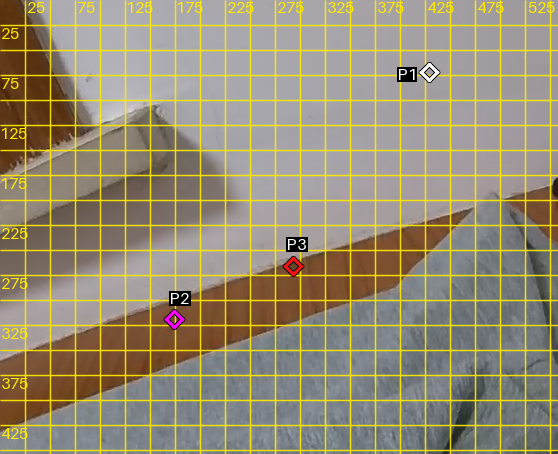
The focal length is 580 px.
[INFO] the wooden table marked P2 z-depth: 30.8 centimetres
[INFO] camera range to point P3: 31.9 centimetres
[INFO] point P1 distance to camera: 29.1 centimetres
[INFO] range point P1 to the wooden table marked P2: 18.9 centimetres
